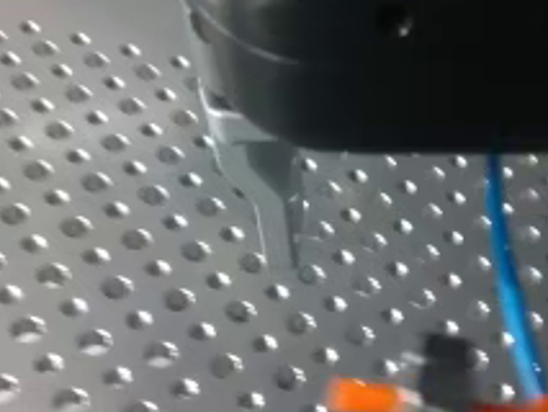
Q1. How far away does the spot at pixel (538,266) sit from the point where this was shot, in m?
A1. 0.283 m.

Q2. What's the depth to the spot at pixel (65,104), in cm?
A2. 30.8 cm.

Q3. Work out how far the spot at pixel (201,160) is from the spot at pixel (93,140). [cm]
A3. 3.9 cm.

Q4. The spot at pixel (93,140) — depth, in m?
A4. 0.298 m.

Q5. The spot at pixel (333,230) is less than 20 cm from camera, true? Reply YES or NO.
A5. NO.

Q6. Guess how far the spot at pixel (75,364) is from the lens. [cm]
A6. 24.3 cm.

